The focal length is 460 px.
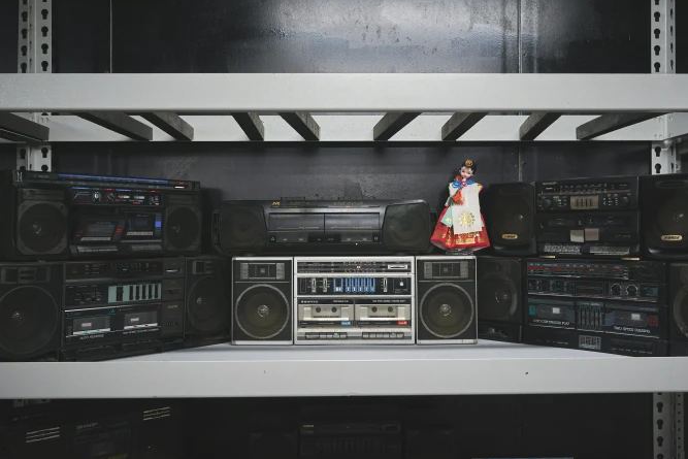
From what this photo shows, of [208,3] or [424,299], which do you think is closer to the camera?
[424,299]

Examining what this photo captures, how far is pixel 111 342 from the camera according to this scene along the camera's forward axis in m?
0.95

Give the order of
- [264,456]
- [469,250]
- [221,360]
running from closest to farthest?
[221,360], [264,456], [469,250]

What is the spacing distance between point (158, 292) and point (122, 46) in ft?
2.48

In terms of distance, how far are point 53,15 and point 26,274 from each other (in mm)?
812

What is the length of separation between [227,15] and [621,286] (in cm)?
124

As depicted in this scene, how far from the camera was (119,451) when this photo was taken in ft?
3.24

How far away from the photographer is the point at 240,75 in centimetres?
77

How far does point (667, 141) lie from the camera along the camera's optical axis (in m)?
1.22

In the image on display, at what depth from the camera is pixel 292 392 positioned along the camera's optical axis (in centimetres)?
79

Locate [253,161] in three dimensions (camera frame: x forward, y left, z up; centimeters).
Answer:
(131, 26, 19)

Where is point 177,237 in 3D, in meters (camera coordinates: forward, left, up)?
(1.09, 0.39, -0.02)

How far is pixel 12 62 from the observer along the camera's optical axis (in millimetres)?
1308

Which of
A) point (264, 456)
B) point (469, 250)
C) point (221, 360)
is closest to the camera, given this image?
point (221, 360)

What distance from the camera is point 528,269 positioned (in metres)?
1.05

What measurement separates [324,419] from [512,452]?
1.93 ft

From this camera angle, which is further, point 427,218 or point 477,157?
point 477,157

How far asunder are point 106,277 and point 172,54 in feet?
2.30

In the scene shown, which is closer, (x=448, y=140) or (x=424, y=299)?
(x=424, y=299)

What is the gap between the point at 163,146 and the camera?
1308 mm

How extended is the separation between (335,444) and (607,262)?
2.37ft

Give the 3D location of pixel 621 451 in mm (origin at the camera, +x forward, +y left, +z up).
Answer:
(1230, -770, -616)

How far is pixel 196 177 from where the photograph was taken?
1.31 meters
